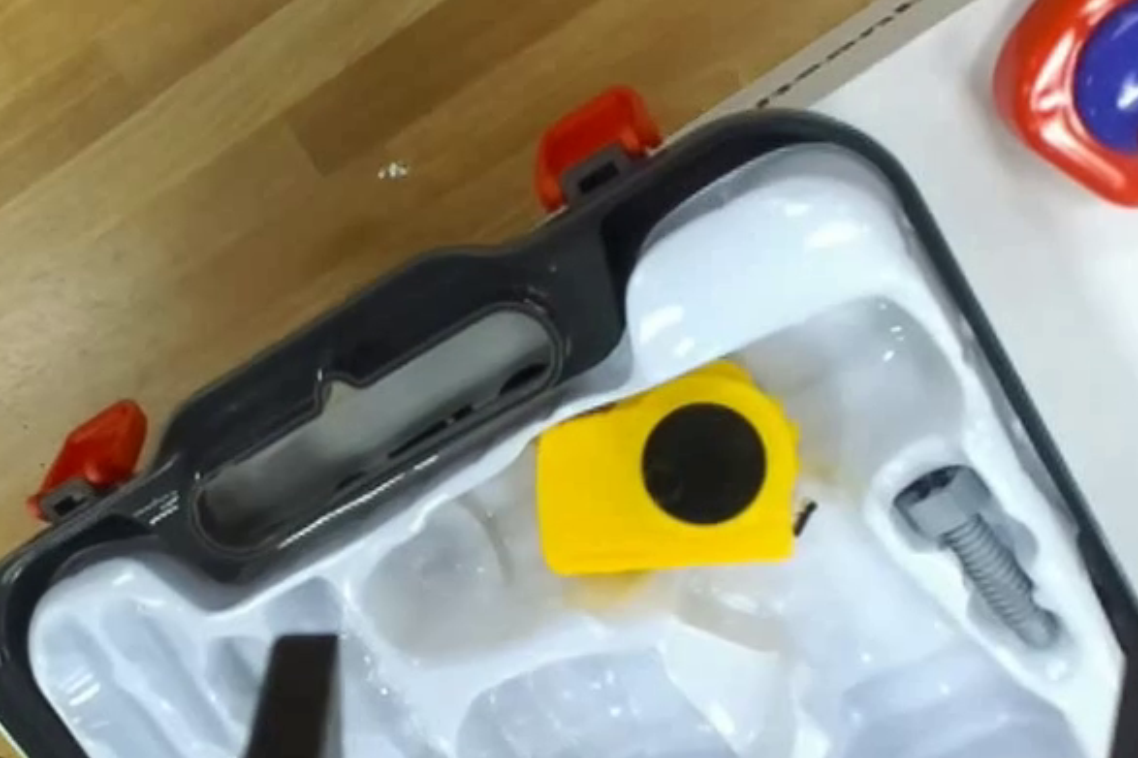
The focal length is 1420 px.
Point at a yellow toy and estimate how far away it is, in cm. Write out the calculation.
Location: (671, 466)
Endpoints: (538, 478), (795, 457)
Size in the image = sqrt((795 - 538)^2 + (478 - 457)^2) = 258 px
Actual size ≈ 6.3 cm
Depth = focal length * actual size / size in the image = 1420 * 6.3 / 258 = 34.7 cm
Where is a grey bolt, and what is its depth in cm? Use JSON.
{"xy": [947, 501], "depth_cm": 32.9}
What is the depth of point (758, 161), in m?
0.323
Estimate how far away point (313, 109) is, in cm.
47.8
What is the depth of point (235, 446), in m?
0.365
